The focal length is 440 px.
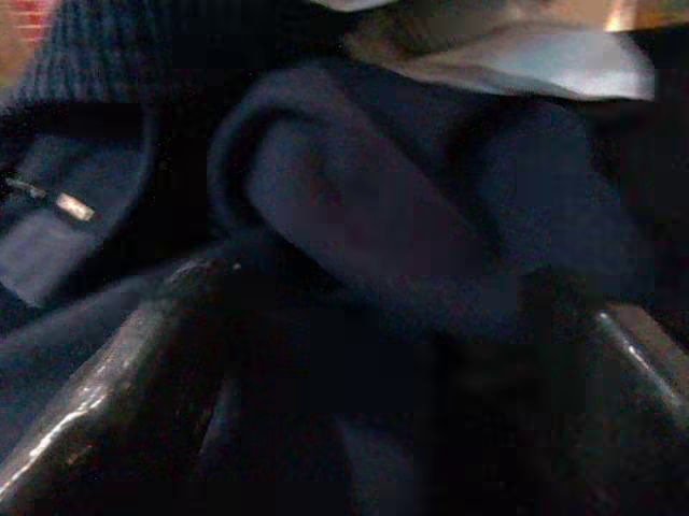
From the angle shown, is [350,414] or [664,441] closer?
[664,441]

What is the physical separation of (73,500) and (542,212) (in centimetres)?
10.8

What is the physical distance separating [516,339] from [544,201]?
3.8 cm

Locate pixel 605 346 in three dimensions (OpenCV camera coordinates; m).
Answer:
(0.043, 0.016, 0.071)

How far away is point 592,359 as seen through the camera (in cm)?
7.3

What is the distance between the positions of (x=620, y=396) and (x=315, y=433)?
0.057m

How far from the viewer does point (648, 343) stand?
67 mm

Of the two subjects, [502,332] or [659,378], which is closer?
[659,378]

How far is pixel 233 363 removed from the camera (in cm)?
9.2

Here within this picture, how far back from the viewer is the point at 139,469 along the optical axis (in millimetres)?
61

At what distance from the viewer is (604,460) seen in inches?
2.90

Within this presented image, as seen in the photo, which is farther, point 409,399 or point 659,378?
point 409,399

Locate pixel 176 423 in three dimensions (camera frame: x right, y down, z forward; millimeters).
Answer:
(-27, 27, 68)

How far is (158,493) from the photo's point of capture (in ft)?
0.217

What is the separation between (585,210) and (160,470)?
10.4cm

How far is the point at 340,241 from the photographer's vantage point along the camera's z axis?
9.6 cm

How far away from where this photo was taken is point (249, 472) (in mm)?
86

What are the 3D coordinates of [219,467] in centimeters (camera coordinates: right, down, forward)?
(-2.4, 4.2, 8.4)

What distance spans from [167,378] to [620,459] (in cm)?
7.3

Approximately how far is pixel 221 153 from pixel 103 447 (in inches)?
2.87

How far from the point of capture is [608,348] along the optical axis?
0.071 meters
